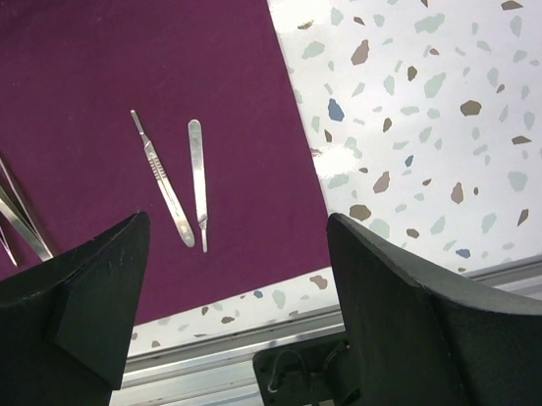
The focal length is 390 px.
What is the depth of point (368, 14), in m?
0.327
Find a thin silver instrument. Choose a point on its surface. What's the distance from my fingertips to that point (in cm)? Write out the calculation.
Where the fingertips would meet: pixel (237, 223), depth: about 14.9 cm
Thin silver instrument: pixel (185, 229), depth: about 36.3 cm
Forward = object depth - fingertip depth = 36.3 - 14.9 = 21.4 cm
Right of the fingertips: about -5.1 cm
Down from the fingertips: about 3.2 cm
Distance = sqrt(forward^2 + right^2 + down^2) = sqrt(21.4^2 + (-5.1)^2 + 3.2^2) = 22.2 cm
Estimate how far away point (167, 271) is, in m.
0.373
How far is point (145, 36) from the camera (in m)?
0.323
